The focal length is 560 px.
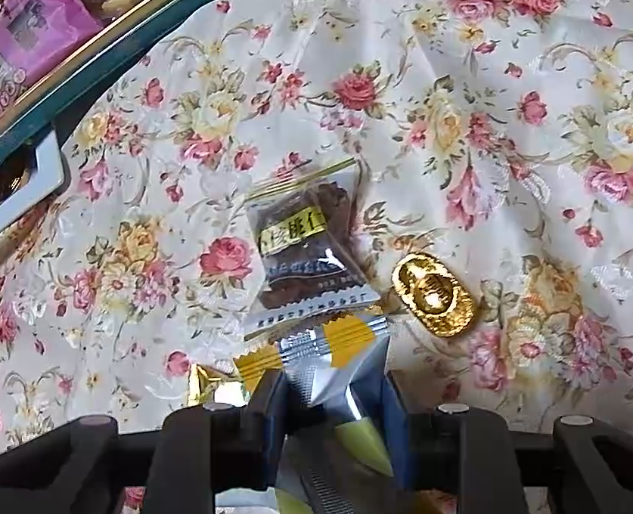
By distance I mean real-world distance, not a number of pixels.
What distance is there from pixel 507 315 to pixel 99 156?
0.803ft

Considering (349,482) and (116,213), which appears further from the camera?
(116,213)

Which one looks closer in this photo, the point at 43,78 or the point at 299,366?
the point at 299,366

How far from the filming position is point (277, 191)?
275 mm

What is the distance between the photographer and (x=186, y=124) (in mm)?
307

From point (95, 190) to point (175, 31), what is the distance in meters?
0.105

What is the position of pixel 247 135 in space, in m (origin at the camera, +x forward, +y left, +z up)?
(0.289, 0.036, 0.063)

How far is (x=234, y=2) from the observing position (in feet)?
0.997

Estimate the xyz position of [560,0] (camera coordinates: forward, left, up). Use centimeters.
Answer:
(24.1, -12.0, 12.7)

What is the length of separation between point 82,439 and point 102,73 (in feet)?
0.950

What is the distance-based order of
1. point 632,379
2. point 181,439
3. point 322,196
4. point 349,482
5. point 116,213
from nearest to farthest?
point 181,439
point 349,482
point 632,379
point 322,196
point 116,213

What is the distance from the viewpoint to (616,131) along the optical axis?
0.722 feet

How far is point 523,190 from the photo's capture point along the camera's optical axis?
224 millimetres

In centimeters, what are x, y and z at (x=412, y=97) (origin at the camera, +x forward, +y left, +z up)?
(26.0, -4.6, 7.6)

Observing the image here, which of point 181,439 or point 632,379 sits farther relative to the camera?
point 632,379

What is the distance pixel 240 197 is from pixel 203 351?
79mm

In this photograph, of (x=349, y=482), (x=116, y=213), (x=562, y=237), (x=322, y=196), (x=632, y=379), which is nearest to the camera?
(x=349, y=482)

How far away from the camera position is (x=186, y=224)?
28.8cm

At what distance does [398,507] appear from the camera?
0.426 feet

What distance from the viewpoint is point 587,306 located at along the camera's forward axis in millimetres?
204

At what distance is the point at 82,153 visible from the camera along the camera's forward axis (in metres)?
0.323

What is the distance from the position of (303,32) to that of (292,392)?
21.8 cm

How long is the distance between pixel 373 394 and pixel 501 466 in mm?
61
